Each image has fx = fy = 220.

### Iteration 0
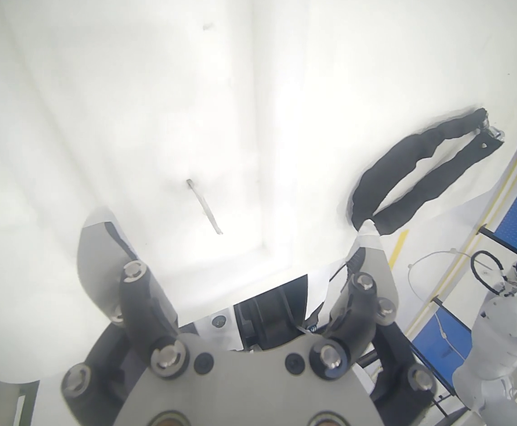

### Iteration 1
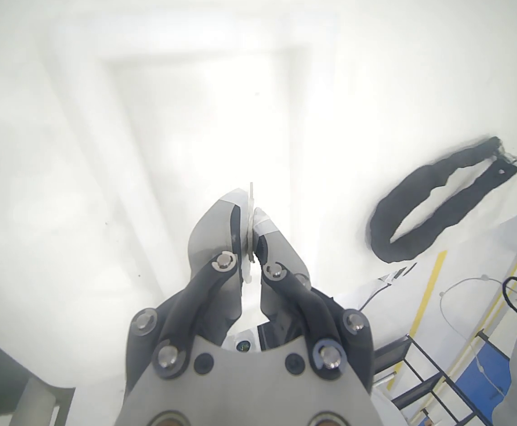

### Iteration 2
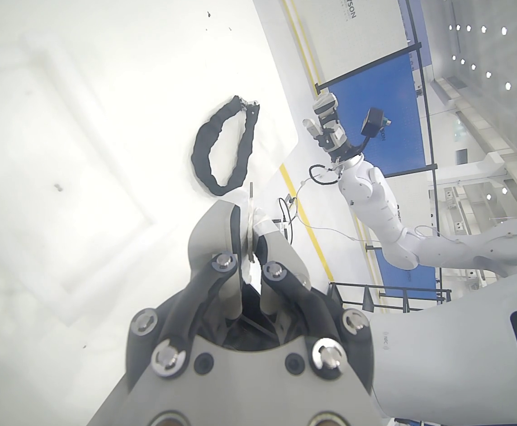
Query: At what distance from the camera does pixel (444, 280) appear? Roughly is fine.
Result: Approximately 3.50 meters.
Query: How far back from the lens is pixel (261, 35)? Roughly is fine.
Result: The camera is 0.62 meters from pixel (261, 35).
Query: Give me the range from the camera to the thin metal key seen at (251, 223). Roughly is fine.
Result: The depth is 0.12 meters.
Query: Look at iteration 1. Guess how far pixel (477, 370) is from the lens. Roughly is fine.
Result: 2.67 meters from the camera.
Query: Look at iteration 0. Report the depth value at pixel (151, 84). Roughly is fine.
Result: Maybe 0.13 meters.
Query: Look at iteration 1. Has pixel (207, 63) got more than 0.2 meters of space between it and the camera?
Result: no
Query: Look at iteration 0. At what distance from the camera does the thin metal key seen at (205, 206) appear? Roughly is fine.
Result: Maybe 0.18 meters.
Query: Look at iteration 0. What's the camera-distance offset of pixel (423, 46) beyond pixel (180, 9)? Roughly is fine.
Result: Around 0.09 meters, I think.
